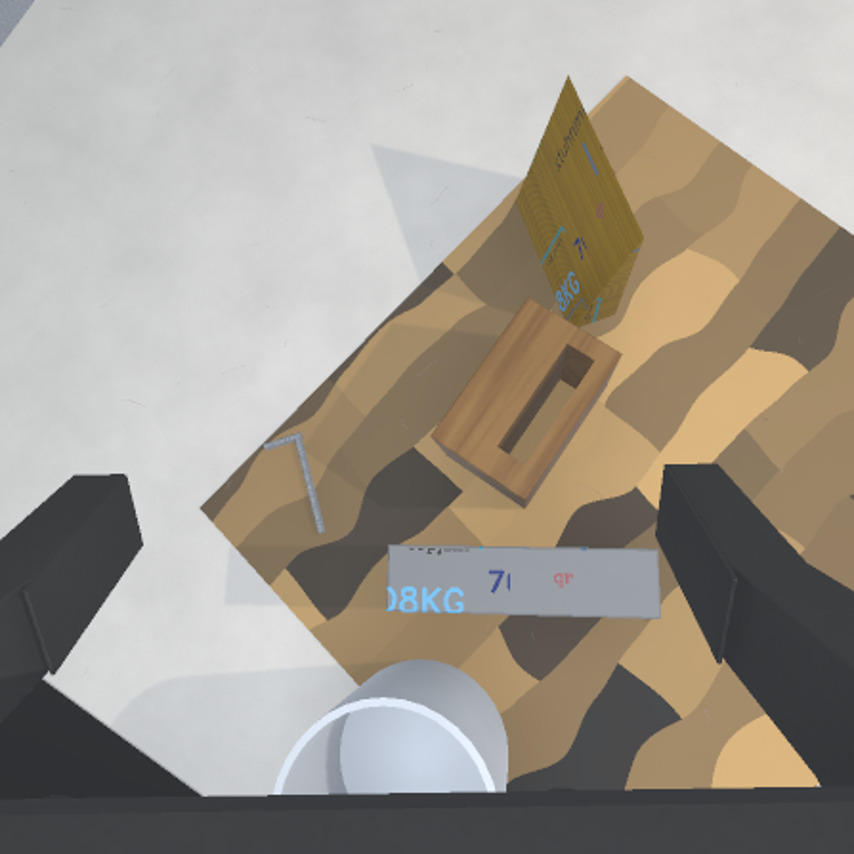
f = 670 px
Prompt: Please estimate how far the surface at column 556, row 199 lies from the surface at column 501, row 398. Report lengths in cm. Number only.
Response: 11.4

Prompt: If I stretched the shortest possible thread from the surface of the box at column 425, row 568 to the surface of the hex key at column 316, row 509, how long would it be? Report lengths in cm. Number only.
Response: 5.1

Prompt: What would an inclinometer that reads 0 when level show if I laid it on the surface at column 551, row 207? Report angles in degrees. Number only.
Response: 74

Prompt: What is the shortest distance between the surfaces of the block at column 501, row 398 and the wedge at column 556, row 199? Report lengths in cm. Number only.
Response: 1.7

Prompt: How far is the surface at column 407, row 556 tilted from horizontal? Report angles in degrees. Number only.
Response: 1

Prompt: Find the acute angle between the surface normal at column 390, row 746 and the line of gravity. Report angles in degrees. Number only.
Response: 0

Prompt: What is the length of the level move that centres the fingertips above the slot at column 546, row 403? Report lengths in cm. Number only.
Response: 6.4

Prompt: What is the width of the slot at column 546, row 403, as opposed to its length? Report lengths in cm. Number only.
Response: 1.5

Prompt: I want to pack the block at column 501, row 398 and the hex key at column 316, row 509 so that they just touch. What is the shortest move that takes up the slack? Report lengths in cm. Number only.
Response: 7.4

